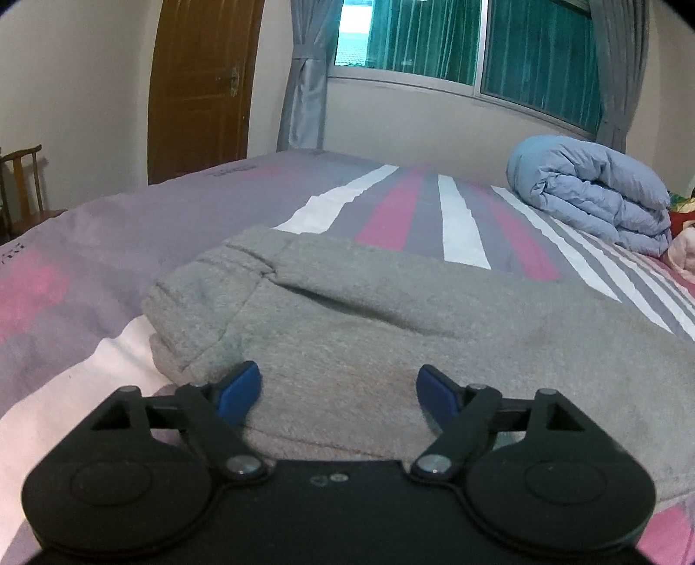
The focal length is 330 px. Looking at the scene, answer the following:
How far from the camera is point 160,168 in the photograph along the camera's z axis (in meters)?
1.73

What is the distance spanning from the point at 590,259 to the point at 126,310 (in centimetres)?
60.1

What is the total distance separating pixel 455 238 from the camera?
38.3cm

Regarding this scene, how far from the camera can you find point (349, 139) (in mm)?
1511

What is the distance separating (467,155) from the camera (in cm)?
142.7

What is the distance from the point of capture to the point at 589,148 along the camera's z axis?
1.948 feet

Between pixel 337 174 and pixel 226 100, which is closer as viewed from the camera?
pixel 337 174

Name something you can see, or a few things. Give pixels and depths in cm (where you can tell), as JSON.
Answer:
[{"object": "wooden chair", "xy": [22, 187]}, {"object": "grey pants", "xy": [391, 330], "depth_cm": 17.6}, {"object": "bed", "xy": [130, 226], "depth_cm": 30.9}, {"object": "rolled light-blue duvet", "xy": [595, 196], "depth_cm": 62.8}, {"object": "brown door", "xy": [200, 87], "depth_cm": 144.5}]

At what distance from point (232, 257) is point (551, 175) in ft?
2.67

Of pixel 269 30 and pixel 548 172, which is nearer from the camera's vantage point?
pixel 548 172

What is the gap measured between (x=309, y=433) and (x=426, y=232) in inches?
12.78

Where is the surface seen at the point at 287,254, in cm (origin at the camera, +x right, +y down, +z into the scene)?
(-3.4, -2.7, 21.0)

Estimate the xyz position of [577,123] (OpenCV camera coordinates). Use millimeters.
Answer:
(1289, -936, 1213)

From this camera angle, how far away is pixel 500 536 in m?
0.04

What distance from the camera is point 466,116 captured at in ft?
4.41

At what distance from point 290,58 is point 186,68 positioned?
25.62 inches

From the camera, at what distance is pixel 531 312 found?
20.4 cm

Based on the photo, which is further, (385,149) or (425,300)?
(385,149)
